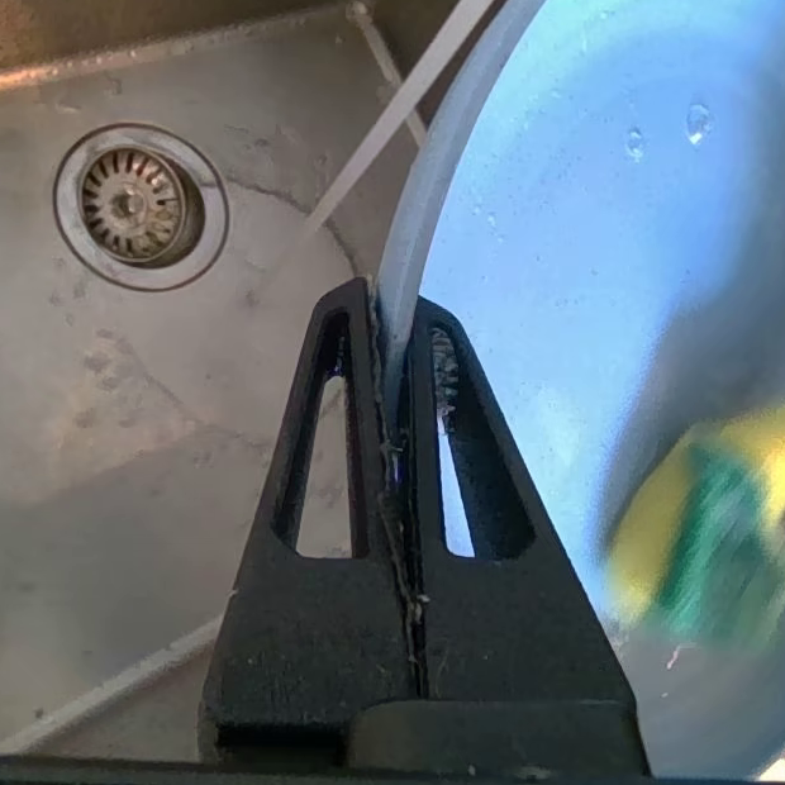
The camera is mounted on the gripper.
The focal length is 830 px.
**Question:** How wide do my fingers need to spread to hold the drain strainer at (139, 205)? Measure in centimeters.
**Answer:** 11.3 centimeters

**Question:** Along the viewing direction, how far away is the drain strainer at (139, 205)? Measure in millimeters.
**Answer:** 547 millimeters

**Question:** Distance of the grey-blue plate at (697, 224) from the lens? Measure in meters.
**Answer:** 0.203 meters

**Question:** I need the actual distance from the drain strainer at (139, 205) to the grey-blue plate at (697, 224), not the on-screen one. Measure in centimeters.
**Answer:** 40.5 centimeters

